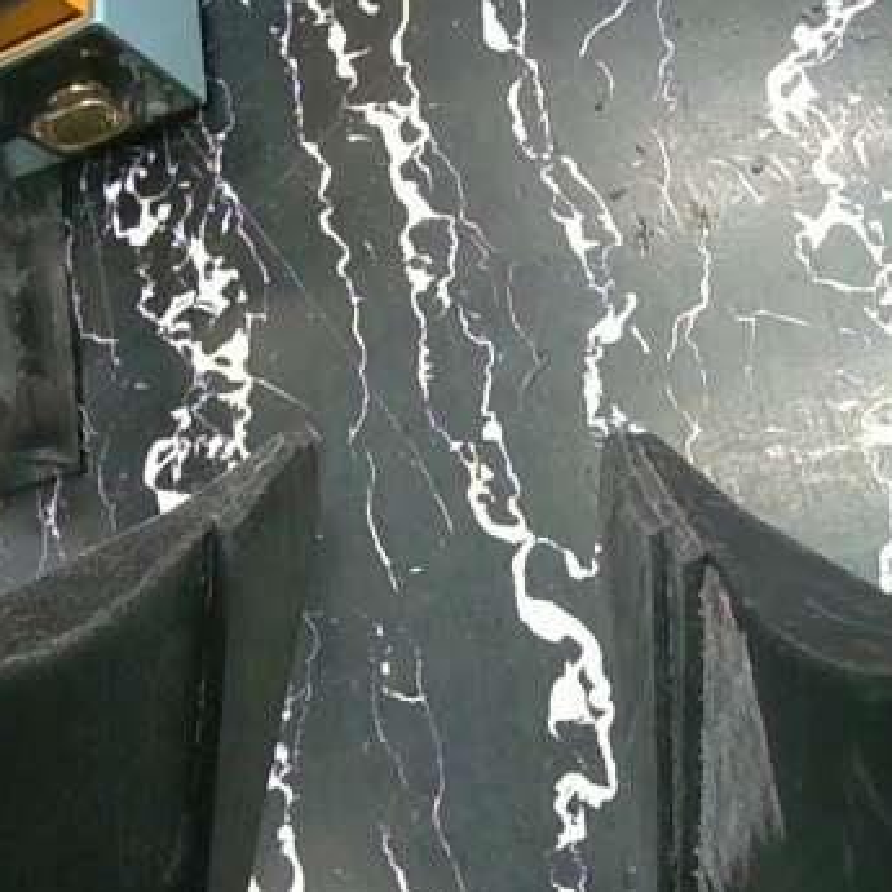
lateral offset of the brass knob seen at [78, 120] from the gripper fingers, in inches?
6.9 inches to the left
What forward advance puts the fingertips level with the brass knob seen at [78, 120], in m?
Approximately 0.270 meters
